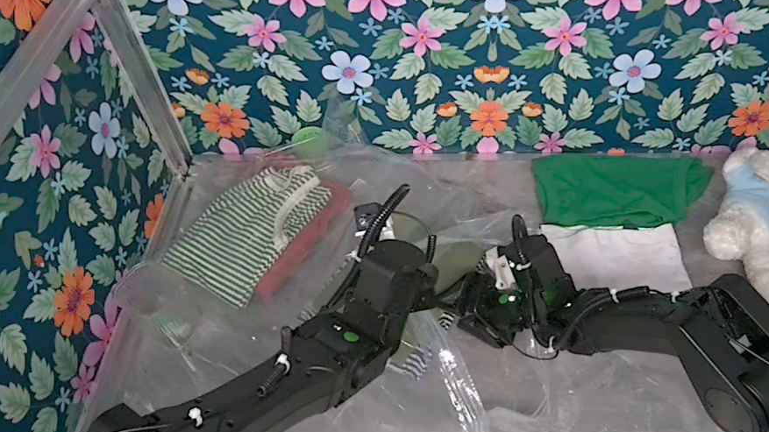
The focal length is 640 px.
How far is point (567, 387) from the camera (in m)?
0.940
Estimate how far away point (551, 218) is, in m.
1.097
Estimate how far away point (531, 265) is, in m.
0.804
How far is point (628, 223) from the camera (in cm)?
110.3
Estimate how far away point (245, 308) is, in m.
0.995
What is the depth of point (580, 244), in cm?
106.7
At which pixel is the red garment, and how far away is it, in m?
(267, 275), 1.013 m
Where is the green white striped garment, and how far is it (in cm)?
(222, 248), 104.0 cm
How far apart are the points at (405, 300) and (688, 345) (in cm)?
28.4
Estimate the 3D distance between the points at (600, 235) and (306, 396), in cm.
64.9
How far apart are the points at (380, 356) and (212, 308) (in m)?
0.467
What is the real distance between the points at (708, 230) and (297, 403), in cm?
68.8
